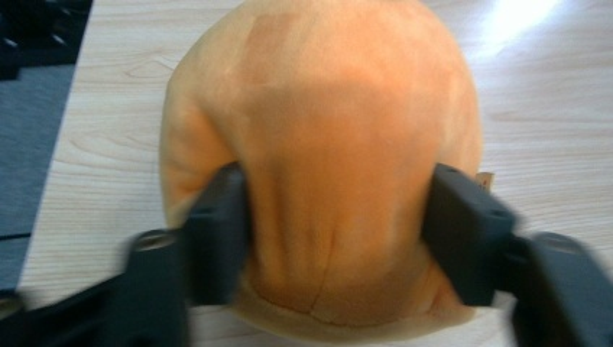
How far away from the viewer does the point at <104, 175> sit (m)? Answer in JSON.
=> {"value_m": 0.176}
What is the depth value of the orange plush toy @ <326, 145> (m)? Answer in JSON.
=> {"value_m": 0.083}
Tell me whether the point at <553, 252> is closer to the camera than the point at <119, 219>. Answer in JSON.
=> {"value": true}
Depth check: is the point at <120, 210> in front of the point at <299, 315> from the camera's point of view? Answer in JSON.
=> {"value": false}
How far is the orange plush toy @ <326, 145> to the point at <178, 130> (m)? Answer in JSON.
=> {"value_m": 0.045}
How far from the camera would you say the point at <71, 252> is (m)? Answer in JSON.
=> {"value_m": 0.156}
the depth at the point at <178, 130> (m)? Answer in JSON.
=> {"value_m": 0.093}
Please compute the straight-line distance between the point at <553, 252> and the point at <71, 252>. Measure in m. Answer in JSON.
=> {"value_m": 0.194}
